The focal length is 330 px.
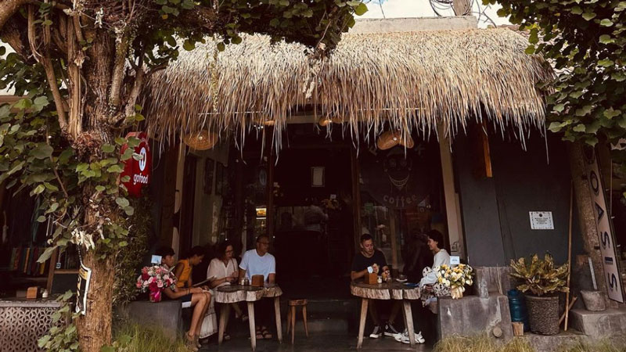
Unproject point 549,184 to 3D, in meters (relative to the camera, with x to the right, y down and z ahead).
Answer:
(3.35, 0.12, 4.72)

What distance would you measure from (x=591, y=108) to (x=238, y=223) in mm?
5562

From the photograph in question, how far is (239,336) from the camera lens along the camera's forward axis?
15.1 ft

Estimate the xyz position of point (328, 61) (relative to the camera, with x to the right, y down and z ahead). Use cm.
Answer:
(18, -136, 395)

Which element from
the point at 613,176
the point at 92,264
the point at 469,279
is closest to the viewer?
the point at 92,264

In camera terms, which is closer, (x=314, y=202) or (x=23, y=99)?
(x=23, y=99)

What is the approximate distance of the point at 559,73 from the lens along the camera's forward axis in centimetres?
413

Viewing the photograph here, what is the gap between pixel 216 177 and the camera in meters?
6.44

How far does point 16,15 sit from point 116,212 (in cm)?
173

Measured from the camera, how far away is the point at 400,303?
4.67m

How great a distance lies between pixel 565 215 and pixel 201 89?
5.12 m

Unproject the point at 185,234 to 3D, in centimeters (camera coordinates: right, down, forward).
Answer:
(-212, 97, 557)

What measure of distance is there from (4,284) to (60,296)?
11.1 feet

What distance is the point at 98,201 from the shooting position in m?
2.38

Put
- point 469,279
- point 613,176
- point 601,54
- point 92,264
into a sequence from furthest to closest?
point 613,176
point 469,279
point 601,54
point 92,264

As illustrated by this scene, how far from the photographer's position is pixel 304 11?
271 cm

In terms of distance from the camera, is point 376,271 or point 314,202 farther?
point 314,202

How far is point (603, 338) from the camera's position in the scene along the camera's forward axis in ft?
12.3

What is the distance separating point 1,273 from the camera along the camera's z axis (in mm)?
4922

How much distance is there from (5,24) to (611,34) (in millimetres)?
5193

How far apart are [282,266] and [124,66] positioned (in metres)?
6.74

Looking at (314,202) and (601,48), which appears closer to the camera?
(601,48)

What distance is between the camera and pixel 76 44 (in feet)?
8.21
